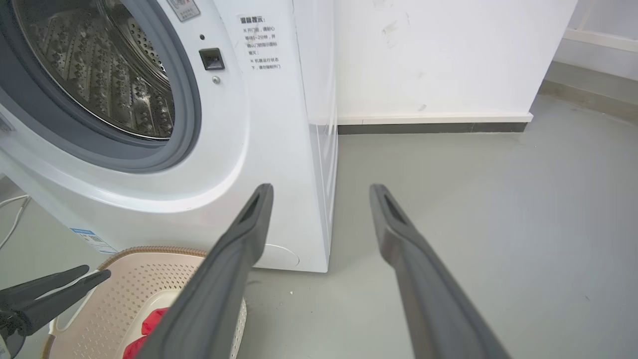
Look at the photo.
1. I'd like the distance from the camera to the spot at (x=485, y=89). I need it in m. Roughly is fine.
around 0.80 m
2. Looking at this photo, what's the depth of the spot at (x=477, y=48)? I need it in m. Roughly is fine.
around 0.72 m
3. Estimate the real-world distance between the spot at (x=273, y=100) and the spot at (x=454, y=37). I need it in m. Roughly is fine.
around 0.72 m
